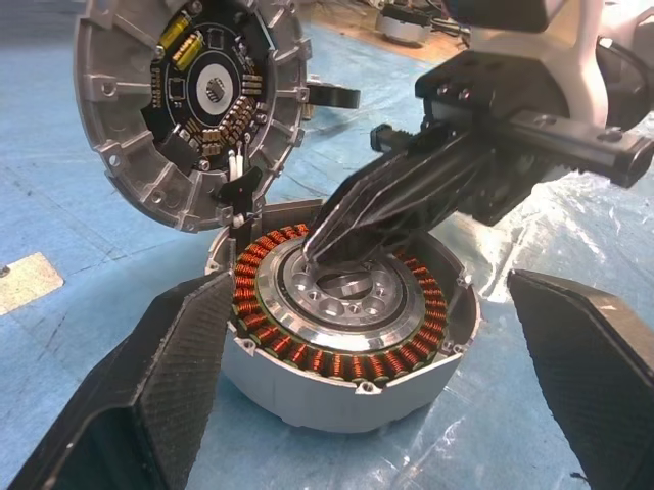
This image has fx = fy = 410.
[request] Which is the far one, pixel column 300, row 368 or pixel column 95, row 100?
A. pixel column 95, row 100
B. pixel column 300, row 368
[reply] B
[request] Of the two, pixel column 447, row 101 and pixel column 325, row 419, which one is farther back?
A. pixel column 325, row 419
B. pixel column 447, row 101
[reply] B
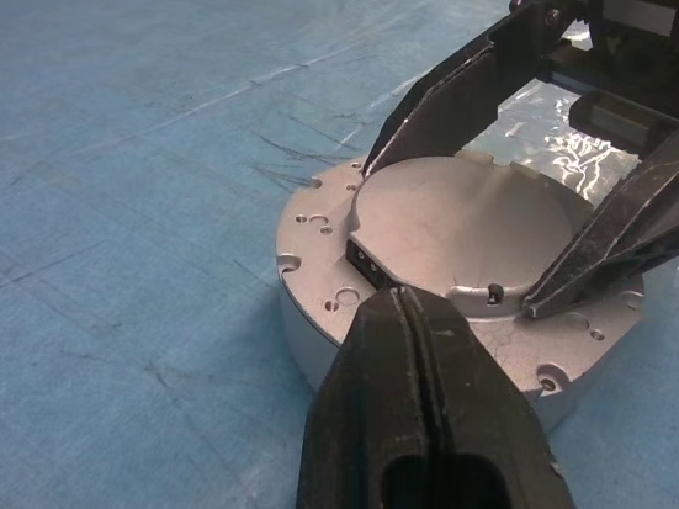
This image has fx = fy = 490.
[request] Which is the far one, the motor housing near column 321, row 277 or pixel column 457, row 375?
A. pixel column 457, row 375
B. the motor housing near column 321, row 277
[reply] B
[request] Of the two, pixel column 606, row 168 and pixel column 143, row 53, which one is farther back?
A. pixel column 606, row 168
B. pixel column 143, row 53
[reply] B
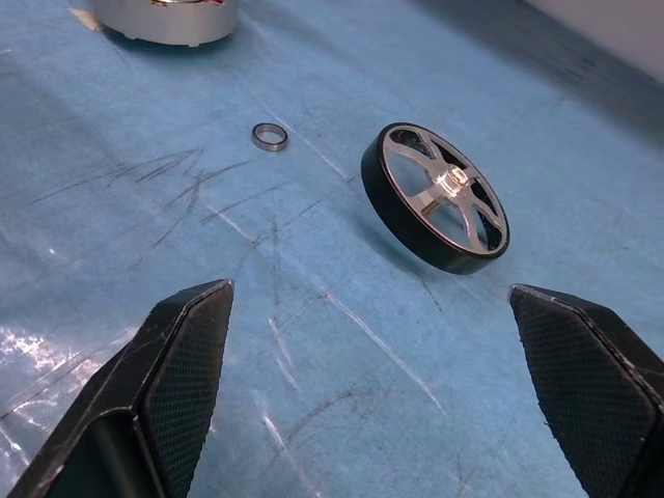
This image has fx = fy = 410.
[request] Which is the far one, pixel column 77, row 140 or pixel column 395, row 412?
A. pixel column 395, row 412
B. pixel column 77, row 140
[reply] B
[request] Of the two, pixel column 395, row 480 and pixel column 459, row 332, which one is farther back?
A. pixel column 459, row 332
B. pixel column 395, row 480
[reply] A
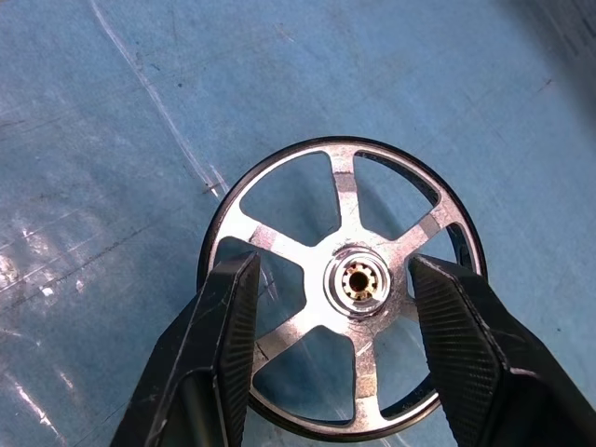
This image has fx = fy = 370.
[request] Which is the far one, pixel column 148, row 108 or pixel column 540, row 302?
A. pixel column 148, row 108
B. pixel column 540, row 302
[reply] B
